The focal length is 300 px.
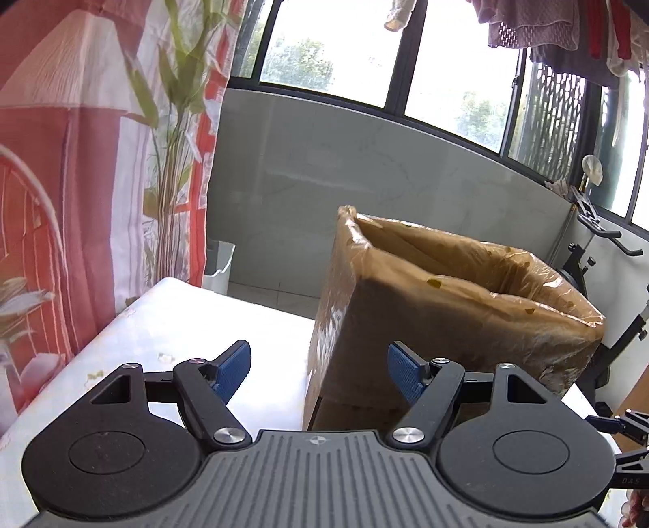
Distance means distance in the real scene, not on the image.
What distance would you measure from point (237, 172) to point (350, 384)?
4.316 ft

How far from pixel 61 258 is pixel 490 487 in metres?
0.436

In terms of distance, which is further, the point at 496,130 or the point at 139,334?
the point at 496,130

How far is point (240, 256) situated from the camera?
5.020ft

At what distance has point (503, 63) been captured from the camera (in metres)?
1.240

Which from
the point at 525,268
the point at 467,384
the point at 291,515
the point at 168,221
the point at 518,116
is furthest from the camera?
the point at 518,116

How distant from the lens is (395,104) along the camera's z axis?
1.376 meters

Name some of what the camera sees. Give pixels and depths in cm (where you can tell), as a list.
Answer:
- white bin (219, 264)
- white table (195, 325): 44.0 cm
- tall brown cardboard box (438, 325): 20.3 cm
- exercise bike (575, 260): 121.8 cm

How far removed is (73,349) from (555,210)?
7.435 ft

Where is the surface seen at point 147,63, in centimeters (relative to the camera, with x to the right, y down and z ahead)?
(-25.7, -31.6, 31.6)

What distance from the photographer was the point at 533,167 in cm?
153.7

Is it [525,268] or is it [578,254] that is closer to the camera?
[525,268]

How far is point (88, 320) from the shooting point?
362 millimetres

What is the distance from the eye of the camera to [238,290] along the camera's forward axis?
1539 millimetres

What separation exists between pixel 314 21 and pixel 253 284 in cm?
146.0

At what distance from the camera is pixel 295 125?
1273mm

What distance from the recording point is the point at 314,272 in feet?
5.235

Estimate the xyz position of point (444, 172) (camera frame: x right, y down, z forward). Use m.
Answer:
(0.640, -0.521, 1.397)
